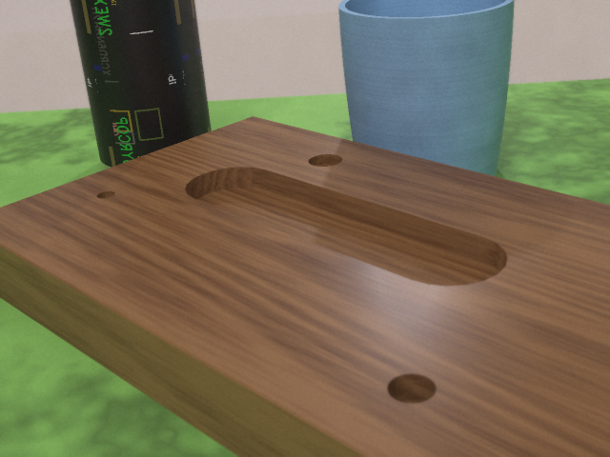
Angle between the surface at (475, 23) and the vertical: 1°
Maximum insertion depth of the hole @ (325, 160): 0.4 centimeters
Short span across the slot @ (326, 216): 3.3 centimeters
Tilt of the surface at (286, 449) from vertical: 0°
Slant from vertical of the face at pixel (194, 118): 0°
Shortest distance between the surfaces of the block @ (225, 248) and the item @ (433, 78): 0.6 centimeters
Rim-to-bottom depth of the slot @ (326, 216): 0.8 centimeters
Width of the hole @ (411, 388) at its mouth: 1.1 centimeters
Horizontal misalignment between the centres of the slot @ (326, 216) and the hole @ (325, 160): 5.0 centimeters
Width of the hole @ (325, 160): 1.3 centimeters
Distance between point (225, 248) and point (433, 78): 10.9 centimeters
